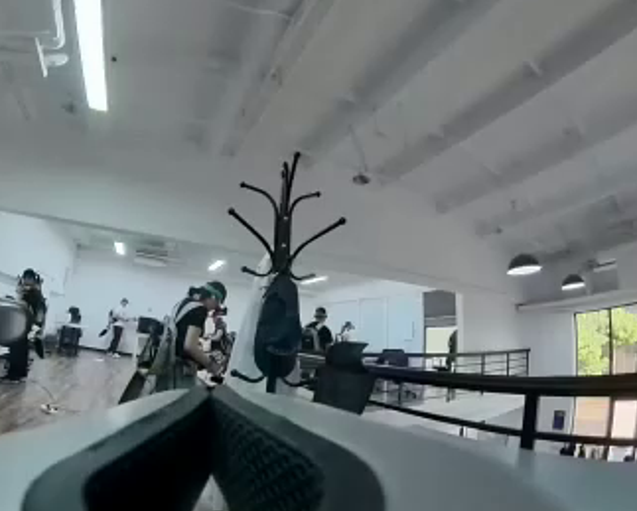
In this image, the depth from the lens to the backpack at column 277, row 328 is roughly 0.81 m.
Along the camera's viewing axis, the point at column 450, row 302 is 6.28 m out.
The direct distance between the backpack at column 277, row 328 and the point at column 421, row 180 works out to 4.60 m.
